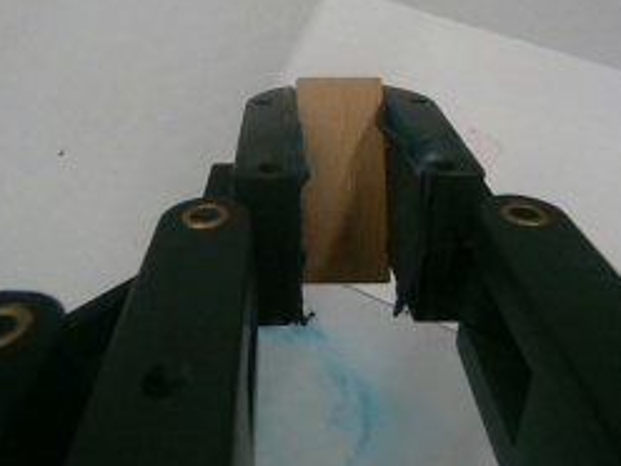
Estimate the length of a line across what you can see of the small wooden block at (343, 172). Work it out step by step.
Physical size ≈ 3.9 cm
Opposite edges: (340, 77), (347, 283)
Size in pixels = √((347 - 340)² + (283 - 77)²) = 206 px
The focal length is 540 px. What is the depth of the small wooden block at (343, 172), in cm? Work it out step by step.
Depth = focal length × physical size / size in pixels = 540 × 3.9 / 206 = 10.2 cm
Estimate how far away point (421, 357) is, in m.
0.155
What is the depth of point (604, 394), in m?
0.050
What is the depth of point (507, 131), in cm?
17.6
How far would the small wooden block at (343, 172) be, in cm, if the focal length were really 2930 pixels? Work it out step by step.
Depth = focal length × physical size / size in pixels = 2930 × 3.9 / 206 = 55.5 cm
